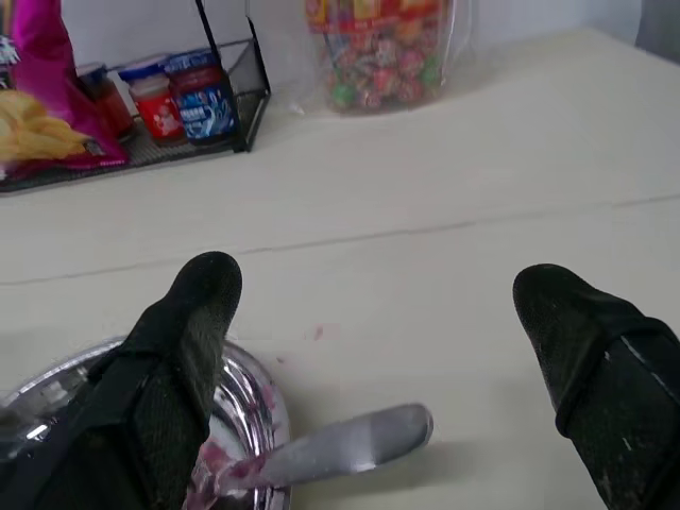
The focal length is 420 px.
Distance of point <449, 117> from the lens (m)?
0.396 metres
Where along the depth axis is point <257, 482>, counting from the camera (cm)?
12.6 centimetres
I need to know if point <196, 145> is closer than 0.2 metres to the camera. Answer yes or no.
No
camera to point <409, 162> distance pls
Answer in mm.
336 millimetres
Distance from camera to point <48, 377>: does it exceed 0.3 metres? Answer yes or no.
No
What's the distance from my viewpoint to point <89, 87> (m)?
0.456 metres
